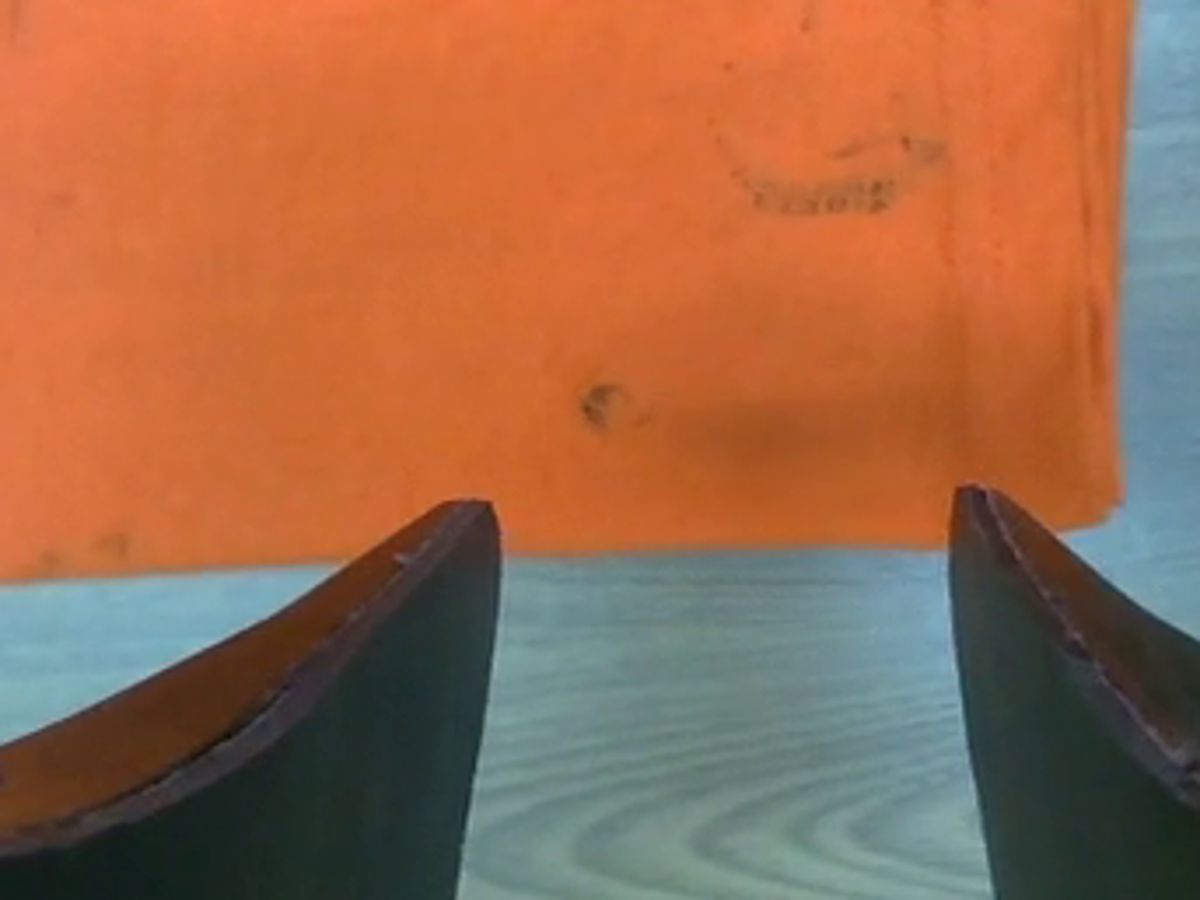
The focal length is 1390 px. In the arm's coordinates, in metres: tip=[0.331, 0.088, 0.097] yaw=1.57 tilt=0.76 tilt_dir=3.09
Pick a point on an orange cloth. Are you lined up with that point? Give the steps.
Orange cloth: at (330, 15)
Where the gripper would land if lowered vertically: (716, 424)
Error right in the picture ≈ -0.056 m
Error up in the picture ≈ 0.063 m
Picture right, in the arm's axes = (cos(yaw), sin(yaw)) = (cos(1.57), sin(1.57)) = (0.001, 1.000)
Picture up, in the arm's axes = (-sin(yaw), cos(yaw)) = (-1.000, 0.001)
Move = error right · picture right + error up · picture up = -0.056 · (0.001, 1.000) + 0.063 · (-1.000, 0.001) = (-0.063, -0.056) m
Goal = tip + move = (0.331, 0.088) + (-0.063, -0.056) = (0.268, 0.032) m
Distance to move = √((-0.063)² + (-0.056)²) = 0.084 m
Lined up (within 0.02 m)? 0.084 ≥ 0.02, so no
